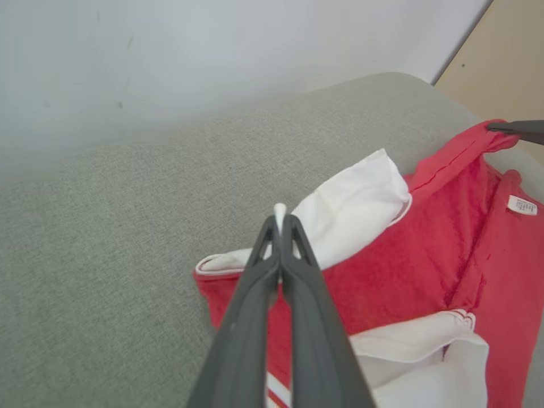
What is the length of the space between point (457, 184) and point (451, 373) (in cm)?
21.0

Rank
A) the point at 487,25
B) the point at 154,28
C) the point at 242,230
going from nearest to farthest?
the point at 242,230 → the point at 154,28 → the point at 487,25

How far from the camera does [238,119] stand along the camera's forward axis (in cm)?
32.8

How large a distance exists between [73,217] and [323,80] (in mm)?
615

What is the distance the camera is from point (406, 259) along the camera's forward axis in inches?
9.17

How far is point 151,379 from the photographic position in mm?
151

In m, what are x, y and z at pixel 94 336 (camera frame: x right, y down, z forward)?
(-0.100, 0.075, 0.156)

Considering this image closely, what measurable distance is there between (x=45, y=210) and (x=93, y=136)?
0.880ft

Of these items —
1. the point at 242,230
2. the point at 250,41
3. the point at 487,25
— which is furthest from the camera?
the point at 487,25

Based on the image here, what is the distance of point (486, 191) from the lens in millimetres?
309

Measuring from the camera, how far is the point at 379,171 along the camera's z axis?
17.1 cm

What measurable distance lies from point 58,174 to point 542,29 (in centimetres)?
119.0

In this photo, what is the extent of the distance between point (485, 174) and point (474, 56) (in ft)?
2.82

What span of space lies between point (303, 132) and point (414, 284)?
0.20 m

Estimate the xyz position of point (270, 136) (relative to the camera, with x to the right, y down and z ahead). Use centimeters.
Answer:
(-0.2, -7.7, 31.8)

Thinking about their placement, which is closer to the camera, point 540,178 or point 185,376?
point 185,376

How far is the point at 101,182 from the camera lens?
22.6 cm

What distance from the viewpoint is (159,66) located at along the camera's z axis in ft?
1.33

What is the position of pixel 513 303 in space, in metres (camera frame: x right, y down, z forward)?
(0.206, 0.085, 0.229)

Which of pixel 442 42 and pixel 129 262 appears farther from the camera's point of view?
pixel 442 42

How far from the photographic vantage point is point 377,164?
17.3cm

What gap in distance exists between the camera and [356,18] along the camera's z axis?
1.883 ft

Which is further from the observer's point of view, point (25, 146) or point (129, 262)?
point (25, 146)
